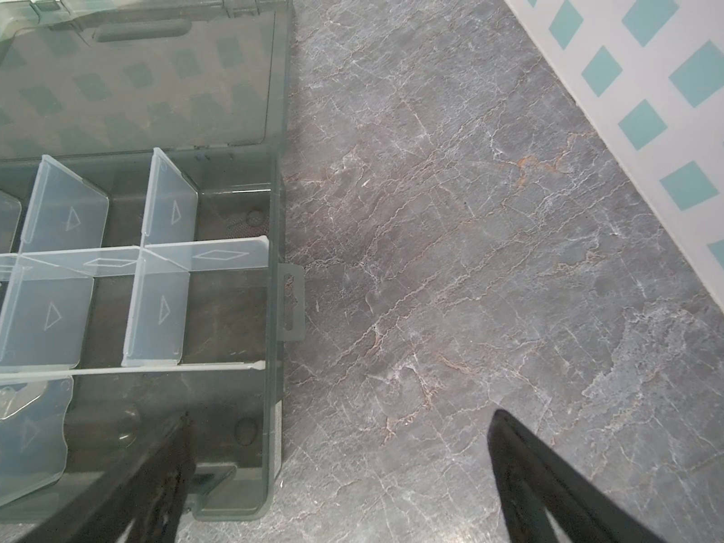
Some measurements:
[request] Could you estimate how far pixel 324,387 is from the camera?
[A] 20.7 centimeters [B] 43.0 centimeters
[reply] [A] 20.7 centimeters
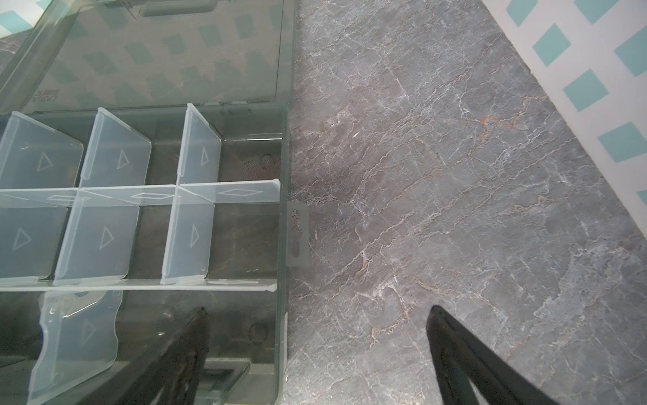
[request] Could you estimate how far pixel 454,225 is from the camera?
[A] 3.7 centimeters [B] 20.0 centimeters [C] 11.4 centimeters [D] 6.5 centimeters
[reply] [B] 20.0 centimeters
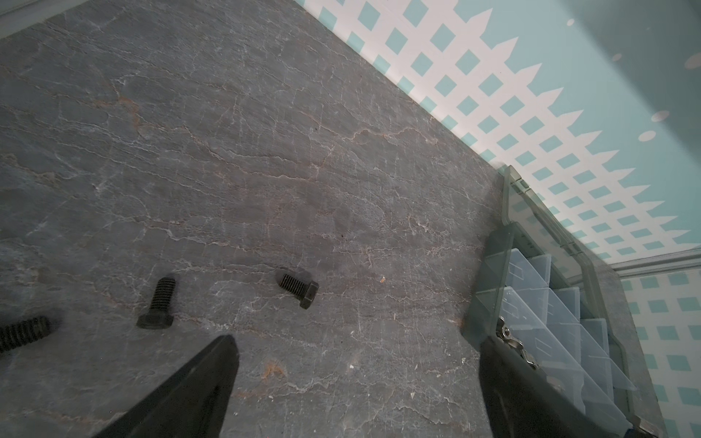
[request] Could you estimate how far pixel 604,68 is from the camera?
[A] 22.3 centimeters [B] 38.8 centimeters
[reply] [B] 38.8 centimeters
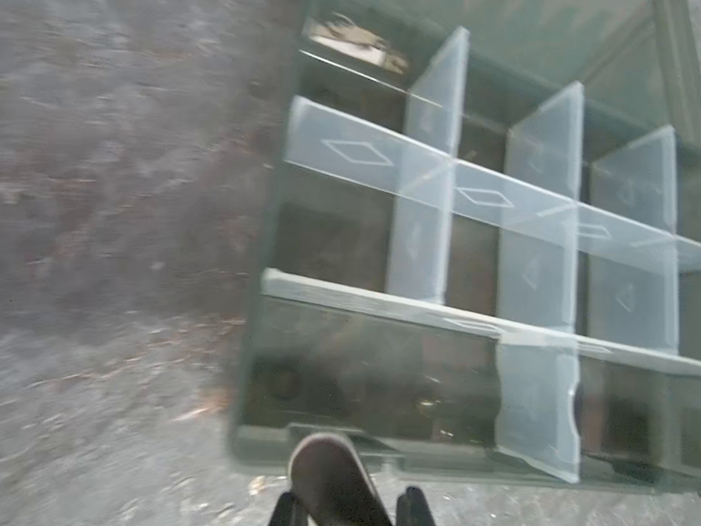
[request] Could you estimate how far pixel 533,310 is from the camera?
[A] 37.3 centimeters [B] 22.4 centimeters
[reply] [B] 22.4 centimeters
